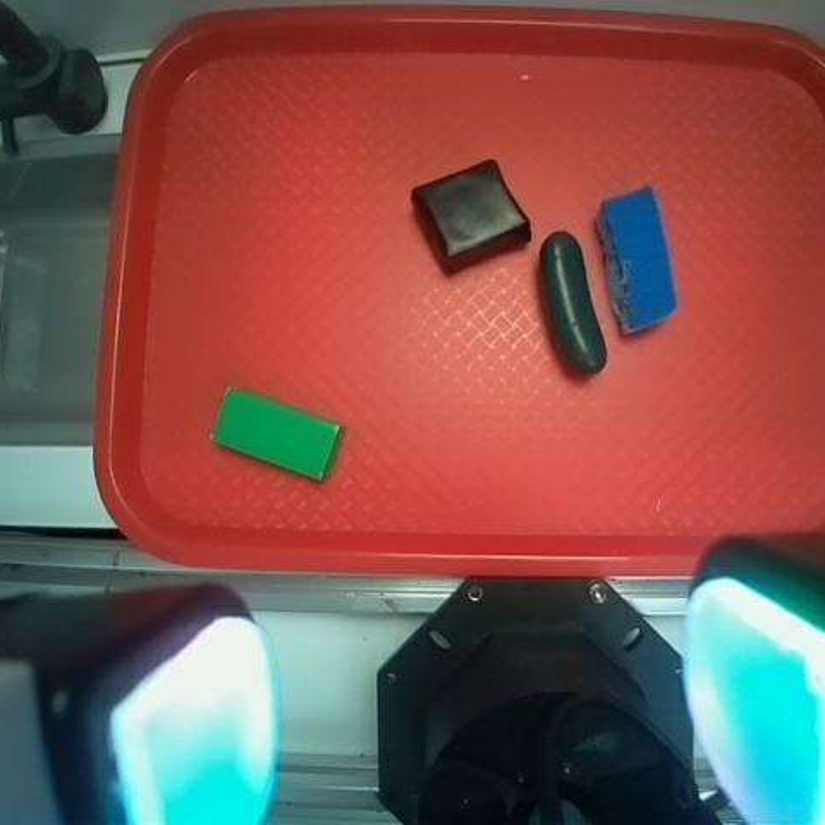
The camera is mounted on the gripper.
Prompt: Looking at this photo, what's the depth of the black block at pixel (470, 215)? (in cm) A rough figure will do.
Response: Roughly 28 centimetres.

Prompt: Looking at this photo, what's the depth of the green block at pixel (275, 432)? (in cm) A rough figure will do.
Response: Roughly 28 centimetres.

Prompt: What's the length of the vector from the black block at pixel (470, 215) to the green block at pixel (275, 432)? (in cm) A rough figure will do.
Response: Roughly 14 centimetres.

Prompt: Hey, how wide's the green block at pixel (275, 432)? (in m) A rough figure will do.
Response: Roughly 0.03 metres.

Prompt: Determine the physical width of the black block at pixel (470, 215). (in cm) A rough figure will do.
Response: Roughly 5 centimetres.

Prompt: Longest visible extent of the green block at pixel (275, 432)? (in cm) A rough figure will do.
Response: Roughly 6 centimetres.

